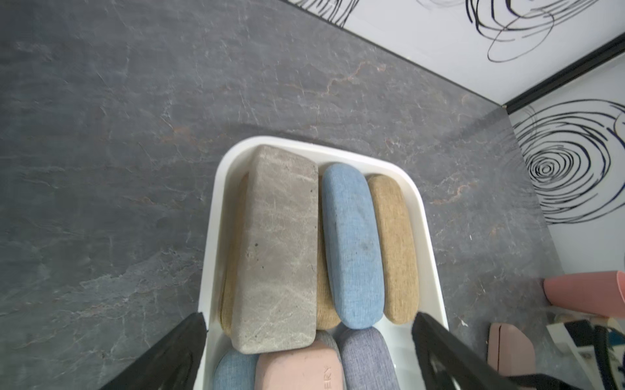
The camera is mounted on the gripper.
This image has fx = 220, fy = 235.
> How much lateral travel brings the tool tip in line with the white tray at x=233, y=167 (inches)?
left 2.8
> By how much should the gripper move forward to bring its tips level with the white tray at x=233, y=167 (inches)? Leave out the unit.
5.1
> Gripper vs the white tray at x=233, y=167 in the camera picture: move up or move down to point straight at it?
up
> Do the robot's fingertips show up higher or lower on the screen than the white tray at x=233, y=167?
lower
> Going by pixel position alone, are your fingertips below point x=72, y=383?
no
